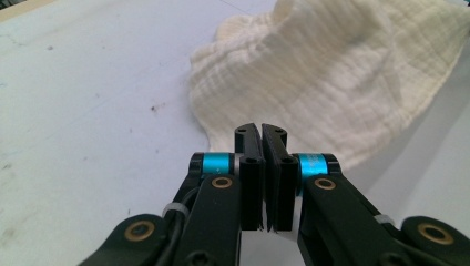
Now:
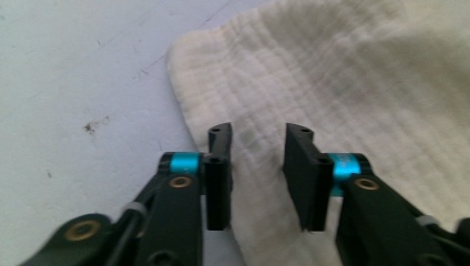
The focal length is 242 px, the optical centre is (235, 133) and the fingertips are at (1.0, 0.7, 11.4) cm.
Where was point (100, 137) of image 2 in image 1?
[160, 114]
